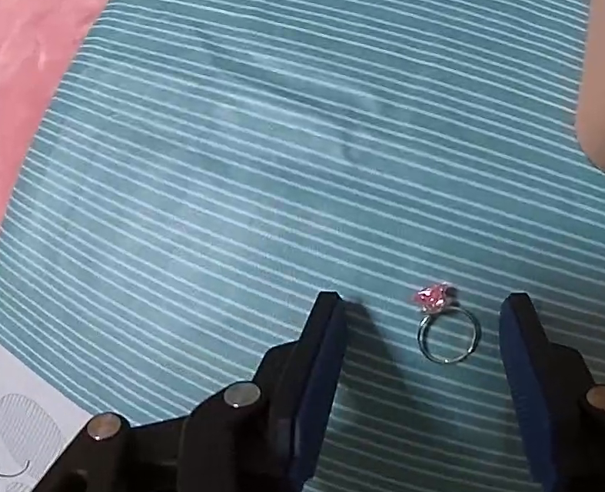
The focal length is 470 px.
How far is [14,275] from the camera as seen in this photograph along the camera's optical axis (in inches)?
6.34

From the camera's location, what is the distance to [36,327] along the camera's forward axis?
156mm

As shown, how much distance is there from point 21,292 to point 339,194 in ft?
0.420

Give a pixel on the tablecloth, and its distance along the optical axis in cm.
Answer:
(264, 97), 14.7 cm

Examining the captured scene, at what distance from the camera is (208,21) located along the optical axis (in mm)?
157

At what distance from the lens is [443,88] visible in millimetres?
135

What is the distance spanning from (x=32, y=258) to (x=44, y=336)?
0.029 m

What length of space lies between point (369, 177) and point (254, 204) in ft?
0.116

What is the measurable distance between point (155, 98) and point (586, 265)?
152mm

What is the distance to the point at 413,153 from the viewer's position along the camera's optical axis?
0.134 meters

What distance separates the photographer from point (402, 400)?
0.414 feet

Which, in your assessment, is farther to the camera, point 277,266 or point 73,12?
point 73,12

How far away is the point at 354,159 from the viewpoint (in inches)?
5.44

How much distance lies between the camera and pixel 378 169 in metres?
0.136

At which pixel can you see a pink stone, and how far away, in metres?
(432,297), 0.127 metres

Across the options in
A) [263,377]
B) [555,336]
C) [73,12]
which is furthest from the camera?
[73,12]

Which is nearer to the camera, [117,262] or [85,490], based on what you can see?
[85,490]

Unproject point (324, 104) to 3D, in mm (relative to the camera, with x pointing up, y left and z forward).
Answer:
(44, -6, 142)

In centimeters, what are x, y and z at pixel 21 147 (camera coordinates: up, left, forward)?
(6.9, 23.4, 33.2)
